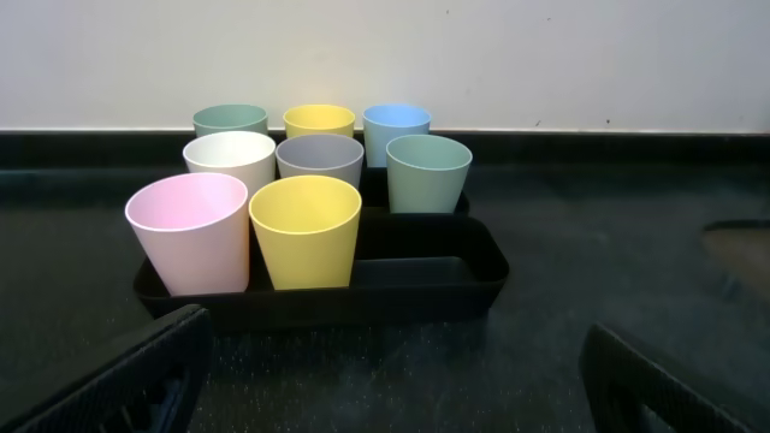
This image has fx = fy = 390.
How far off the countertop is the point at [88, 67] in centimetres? ~12.0 cm
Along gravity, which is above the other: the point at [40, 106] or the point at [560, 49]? the point at [560, 49]
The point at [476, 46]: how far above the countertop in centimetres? ~15.1 cm
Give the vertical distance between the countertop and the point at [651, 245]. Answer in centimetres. ~0.0 cm
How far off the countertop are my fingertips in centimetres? ~14.0 cm
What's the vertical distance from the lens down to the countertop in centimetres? ~22.2 cm
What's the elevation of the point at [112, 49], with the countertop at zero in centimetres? ~13.9 cm
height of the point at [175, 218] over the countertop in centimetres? ~6.6 cm
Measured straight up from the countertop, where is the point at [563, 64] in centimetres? ~13.3 cm
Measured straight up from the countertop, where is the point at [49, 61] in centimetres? ~12.5 cm
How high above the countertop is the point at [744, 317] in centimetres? ~0.0 cm
